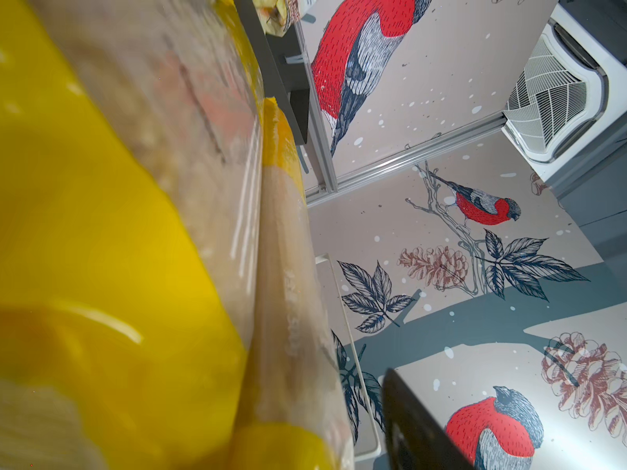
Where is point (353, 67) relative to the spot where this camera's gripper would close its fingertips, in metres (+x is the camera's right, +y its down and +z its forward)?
(0.084, -0.364, 0.433)

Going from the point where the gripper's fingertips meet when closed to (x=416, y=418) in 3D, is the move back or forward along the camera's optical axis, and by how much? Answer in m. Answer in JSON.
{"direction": "back", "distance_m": 0.024}

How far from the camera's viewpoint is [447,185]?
30.88 inches

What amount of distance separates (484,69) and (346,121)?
34.6 cm

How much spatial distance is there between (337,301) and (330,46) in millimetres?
569

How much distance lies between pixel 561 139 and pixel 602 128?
269 millimetres

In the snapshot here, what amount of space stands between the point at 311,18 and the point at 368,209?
49.7 centimetres

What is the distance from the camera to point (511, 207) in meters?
0.724

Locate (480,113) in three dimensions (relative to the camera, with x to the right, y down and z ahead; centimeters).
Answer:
(48.0, -32.7, 77.6)

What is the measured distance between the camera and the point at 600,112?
166.9cm

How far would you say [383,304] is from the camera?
0.723 m

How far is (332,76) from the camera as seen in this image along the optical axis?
0.529m

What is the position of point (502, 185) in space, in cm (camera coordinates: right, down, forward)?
(52.0, -12.7, 74.8)

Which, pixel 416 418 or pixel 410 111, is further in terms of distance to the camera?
pixel 410 111

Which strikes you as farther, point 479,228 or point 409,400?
point 479,228

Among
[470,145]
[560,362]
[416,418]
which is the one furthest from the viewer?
[470,145]

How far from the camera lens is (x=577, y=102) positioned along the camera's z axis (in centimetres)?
176.8

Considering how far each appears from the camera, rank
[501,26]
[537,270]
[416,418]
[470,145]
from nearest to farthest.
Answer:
[416,418] → [501,26] → [537,270] → [470,145]

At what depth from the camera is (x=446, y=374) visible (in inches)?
25.55

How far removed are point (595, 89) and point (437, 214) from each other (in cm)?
177.8

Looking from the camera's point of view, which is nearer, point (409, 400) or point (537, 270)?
point (409, 400)

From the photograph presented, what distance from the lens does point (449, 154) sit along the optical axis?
81.5 cm

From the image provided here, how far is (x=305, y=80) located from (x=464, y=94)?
47.9cm

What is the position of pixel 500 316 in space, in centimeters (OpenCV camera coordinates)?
(44.6, 18.3, 65.7)

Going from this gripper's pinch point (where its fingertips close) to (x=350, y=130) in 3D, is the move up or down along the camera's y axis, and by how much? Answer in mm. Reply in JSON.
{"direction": "up", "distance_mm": 300}

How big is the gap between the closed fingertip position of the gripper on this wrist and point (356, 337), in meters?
0.664

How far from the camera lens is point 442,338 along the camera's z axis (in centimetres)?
67.2
